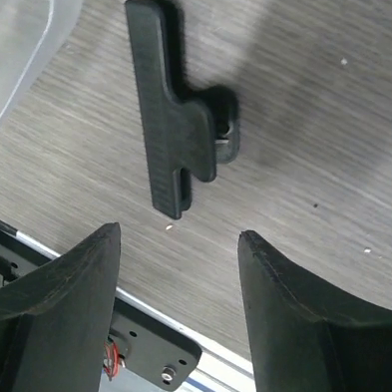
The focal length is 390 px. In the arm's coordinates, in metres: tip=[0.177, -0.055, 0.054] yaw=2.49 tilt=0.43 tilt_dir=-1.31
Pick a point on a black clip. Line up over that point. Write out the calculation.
Black clip: pixel (169, 138)
Going straight down, the gripper lands at: (212, 171)
Error right in the image ≈ -0.017 m
Error up in the image ≈ 0.020 m
Image right, in the arm's axes = (cos(yaw), sin(yaw)) = (cos(2.49), sin(2.49)) = (-0.795, 0.606)
Image up, in the arm's axes = (-sin(yaw), cos(yaw)) = (-0.606, -0.795)
Move = error right · image right + error up · image up = -0.017 · (-0.795, 0.606) + 0.020 · (-0.606, -0.795) = (0.001, -0.026) m
Target = tip + move = (0.177, -0.055) + (0.001, -0.026) = (0.178, -0.081) m
Distance to move = √(0.001² + (-0.026)²) = 0.026 m
Already lined up (within 0.02 m)? 0.026 ≥ 0.02, so no
